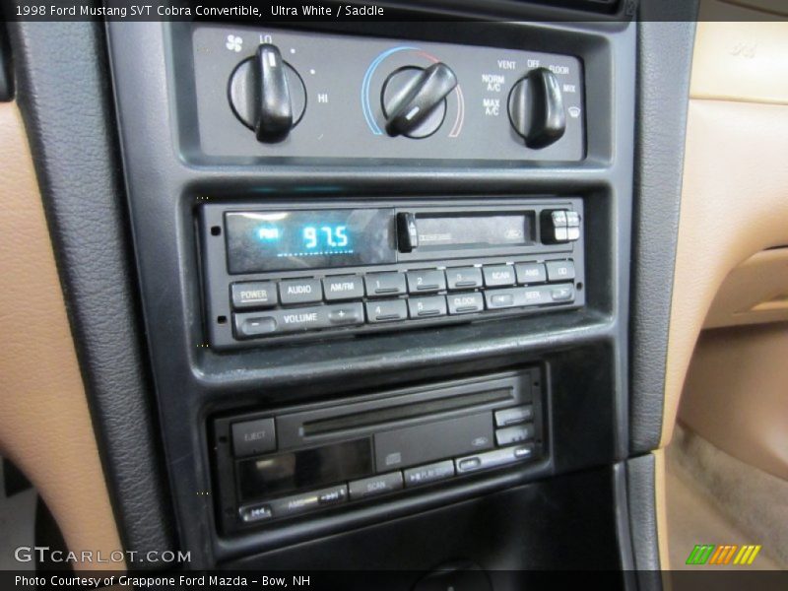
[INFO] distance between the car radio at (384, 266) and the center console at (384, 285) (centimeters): 1.0
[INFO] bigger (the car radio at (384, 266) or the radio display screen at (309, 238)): car radio
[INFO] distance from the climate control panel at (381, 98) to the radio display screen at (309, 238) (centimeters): 7.9
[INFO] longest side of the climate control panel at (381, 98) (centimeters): 19.0
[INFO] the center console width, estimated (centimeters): 25.4
